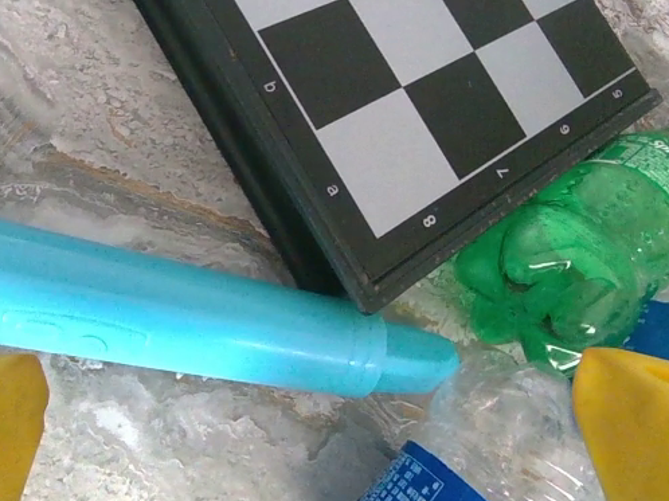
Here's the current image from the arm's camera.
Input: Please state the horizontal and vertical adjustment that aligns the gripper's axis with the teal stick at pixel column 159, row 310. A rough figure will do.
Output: 42 mm left and 26 mm down
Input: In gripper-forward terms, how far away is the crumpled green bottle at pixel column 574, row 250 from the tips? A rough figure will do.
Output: approximately 78 mm
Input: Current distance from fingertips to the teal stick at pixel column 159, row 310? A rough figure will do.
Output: approximately 71 mm
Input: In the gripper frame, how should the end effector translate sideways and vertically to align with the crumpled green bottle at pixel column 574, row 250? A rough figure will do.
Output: 88 mm right and 23 mm down
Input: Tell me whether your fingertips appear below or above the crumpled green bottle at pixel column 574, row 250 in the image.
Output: below
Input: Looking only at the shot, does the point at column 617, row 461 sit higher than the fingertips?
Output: no
